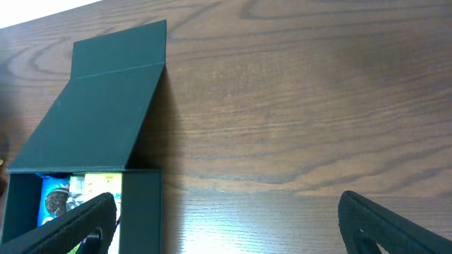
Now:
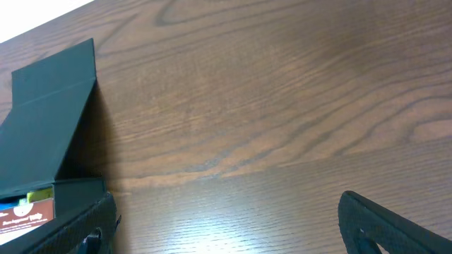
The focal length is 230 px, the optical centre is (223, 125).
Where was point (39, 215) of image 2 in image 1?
hidden
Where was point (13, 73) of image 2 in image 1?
[75, 43]
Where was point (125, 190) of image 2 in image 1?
[183, 188]
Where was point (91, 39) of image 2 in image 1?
[164, 21]
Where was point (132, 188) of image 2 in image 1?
[192, 187]
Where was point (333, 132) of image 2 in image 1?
[442, 170]
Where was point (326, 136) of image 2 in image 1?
[432, 173]
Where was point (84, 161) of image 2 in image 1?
[141, 148]
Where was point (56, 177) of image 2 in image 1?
[126, 165]
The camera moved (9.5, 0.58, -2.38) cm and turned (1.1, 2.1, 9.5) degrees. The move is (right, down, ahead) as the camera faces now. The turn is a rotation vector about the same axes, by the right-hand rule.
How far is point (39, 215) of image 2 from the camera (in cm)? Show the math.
Same point in image 1: hidden, so can't triangulate
Depth ≈ 27.5 cm
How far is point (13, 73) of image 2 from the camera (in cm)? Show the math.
Same point in image 1: (75, 43)
Lens distortion: small
Without the rotation = (75, 43) rotated by (-1.1, -2.1, -9.5) degrees = (52, 73)
Disparity in x = 52 - 13 = 39 px
Pixels from centre = 52 - 223 = -171 px
Depth = (focal length * move right - pixels from centre * move ahead) / disparity = (230 * 9.5 - (-171) * (-2.38)) / 39 = (2185 - 406.98) / 39 = 1778.02 / 39 = 45.6 cm
